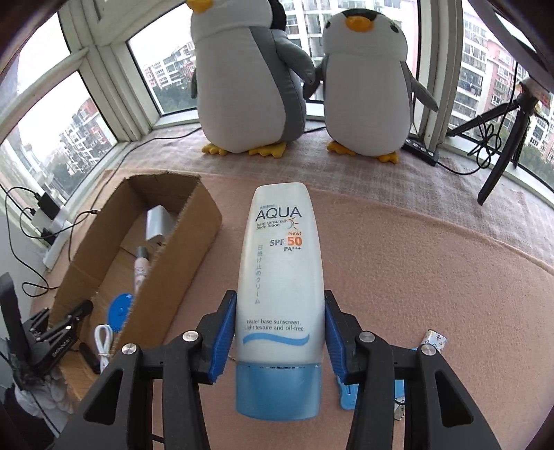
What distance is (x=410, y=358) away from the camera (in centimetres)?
6.3

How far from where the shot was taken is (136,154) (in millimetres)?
427

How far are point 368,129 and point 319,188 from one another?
0.10 m

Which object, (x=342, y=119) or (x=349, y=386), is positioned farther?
(x=342, y=119)

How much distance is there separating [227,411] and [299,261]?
0.15 m

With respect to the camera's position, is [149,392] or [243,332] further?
[243,332]

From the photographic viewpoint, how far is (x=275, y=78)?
0.717ft

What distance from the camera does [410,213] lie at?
8.04 inches

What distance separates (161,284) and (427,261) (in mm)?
250

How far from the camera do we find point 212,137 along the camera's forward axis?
1.001 feet

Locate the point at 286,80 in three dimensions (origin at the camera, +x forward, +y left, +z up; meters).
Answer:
(0.227, -0.011, 0.214)

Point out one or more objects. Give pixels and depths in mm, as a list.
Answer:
- sunscreen tube [280, 277]: 101 mm
- cardboard box [173, 263]: 171 mm
- pink cloth [416, 260]: 180 mm

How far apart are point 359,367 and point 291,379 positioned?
3.2 cm

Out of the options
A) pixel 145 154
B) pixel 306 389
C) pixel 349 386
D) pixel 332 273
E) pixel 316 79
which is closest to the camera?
pixel 306 389

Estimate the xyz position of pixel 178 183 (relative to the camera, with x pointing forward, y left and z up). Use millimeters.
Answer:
(214, 111, 64)

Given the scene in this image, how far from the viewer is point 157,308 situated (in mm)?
159

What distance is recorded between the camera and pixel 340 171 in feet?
0.86

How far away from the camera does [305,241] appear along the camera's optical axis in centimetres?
11.2
